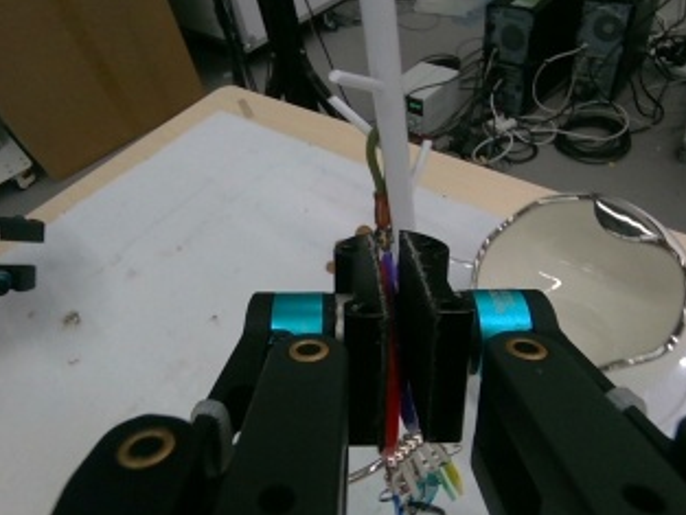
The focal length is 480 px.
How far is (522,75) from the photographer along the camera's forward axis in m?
1.512

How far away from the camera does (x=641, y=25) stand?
145.4 centimetres

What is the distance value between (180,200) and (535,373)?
56.5cm

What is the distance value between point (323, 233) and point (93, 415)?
26.6 centimetres

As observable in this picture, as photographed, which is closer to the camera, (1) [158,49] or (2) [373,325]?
(2) [373,325]

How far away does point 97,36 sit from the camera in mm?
1727

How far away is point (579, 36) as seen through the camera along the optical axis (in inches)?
57.98

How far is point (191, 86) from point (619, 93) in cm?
167.2

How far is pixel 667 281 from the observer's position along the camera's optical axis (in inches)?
11.17

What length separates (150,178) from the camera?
61.9 cm

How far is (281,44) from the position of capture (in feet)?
4.658

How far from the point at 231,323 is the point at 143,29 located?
1.812 meters

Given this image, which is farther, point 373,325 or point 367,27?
point 367,27

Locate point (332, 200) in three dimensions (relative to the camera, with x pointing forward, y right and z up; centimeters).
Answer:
(52.5, -1.2, 6.3)

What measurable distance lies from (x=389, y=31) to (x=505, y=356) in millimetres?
257

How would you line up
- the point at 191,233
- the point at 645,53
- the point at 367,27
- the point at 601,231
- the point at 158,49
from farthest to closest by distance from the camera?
the point at 158,49 > the point at 645,53 > the point at 191,233 > the point at 601,231 > the point at 367,27

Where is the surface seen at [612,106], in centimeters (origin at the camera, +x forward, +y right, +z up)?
(151.0, 85.4, 48.0)

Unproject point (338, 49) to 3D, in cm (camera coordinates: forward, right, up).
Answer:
(221.6, -2.1, 97.2)

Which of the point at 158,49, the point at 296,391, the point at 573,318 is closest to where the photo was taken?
the point at 296,391

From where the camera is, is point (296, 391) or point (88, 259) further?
point (88, 259)

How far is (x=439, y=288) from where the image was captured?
0.277ft

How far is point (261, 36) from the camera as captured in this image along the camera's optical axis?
6.923 ft

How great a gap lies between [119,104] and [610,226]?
2.005 meters
